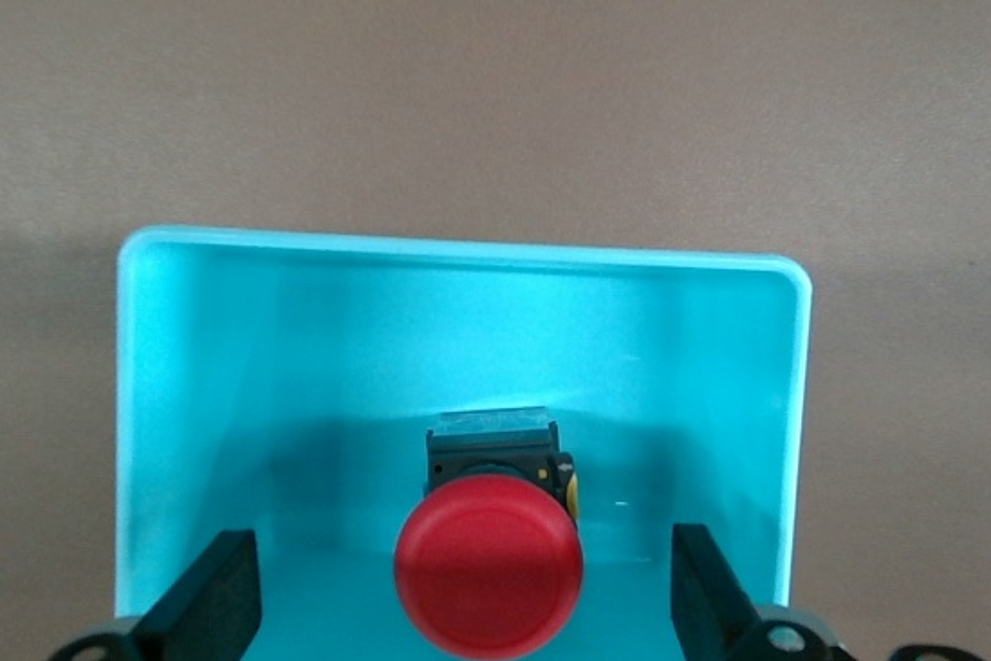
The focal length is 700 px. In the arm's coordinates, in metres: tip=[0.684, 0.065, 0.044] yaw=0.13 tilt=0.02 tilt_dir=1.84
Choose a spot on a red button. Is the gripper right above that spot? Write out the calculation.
Red button: pixel (490, 575)
Spot straight below the gripper: (468, 543)
Error right in the picture: about 0.006 m
Error up in the picture: about 0.005 m, after correcting for the viewing angle (in raw pixels, the point is below the landing spot)
Picture right, in the arm's axes = (cos(yaw), sin(yaw)) = (cos(0.13), sin(0.13)) = (0.992, 0.130)
Picture up, in the arm's axes = (-sin(yaw), cos(yaw)) = (-0.130, 0.992)
Move = error right * picture right + error up * picture up = 0.006 * (0.992, 0.130) + 0.005 * (-0.130, 0.992) = (0.005, 0.006) m
New position = tip + move = (0.684, 0.065) + (0.005, 0.006) = (0.689, 0.071) m
Distance to move = sqrt(0.005^2 + 0.006^2) = 0.008 m
Lined up (within 0.02 m)? 0.008 < 0.02, so yes
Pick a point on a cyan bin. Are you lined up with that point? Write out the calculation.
Cyan bin: pixel (470, 251)
Spot straight below the gripper: (468, 543)
Error right in the picture: about 0.002 m
Error up in the picture: about 0.069 m
Picture right, in the arm's axes = (cos(yaw), sin(yaw)) = (cos(0.13), sin(0.13)) = (0.992, 0.130)
Picture up, in the arm's axes = (-sin(yaw), cos(yaw)) = (-0.130, 0.992)
Move = error right * picture right + error up * picture up = 0.002 * (0.992, 0.130) + 0.069 * (-0.130, 0.992) = (-0.007, 0.069) m
New position = tip + move = (0.684, 0.065) + (-0.007, 0.069) = (0.677, 0.134) m
Distance to move = sqrt((-0.007)^2 + 0.069^2) = 0.069 m
Lined up (within 0.02 m)? 0.069 >= 0.02, so no
